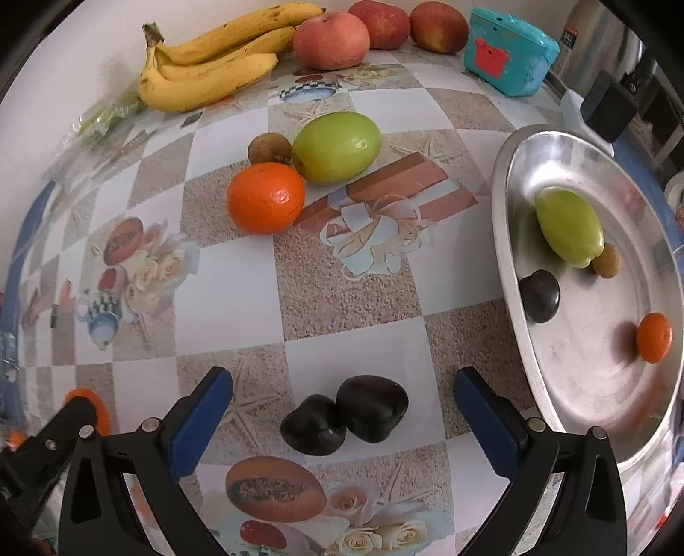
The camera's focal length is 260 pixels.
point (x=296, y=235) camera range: 5.3 inches
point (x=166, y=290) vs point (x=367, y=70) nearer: point (x=166, y=290)
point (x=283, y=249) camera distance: 5.2 inches
